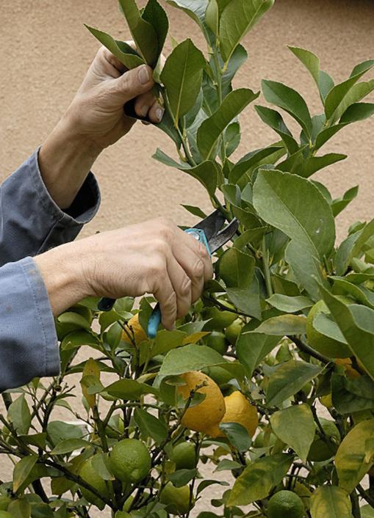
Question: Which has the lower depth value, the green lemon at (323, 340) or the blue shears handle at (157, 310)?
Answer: green lemon

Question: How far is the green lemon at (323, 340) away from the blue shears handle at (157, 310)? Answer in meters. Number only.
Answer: 0.267

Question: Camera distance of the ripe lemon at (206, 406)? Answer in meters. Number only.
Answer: 1.090

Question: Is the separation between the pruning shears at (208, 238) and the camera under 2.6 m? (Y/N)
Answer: Y

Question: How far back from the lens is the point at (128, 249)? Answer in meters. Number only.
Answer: 1.083

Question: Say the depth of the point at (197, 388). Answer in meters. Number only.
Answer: 1.075

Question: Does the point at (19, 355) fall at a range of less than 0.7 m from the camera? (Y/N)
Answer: N

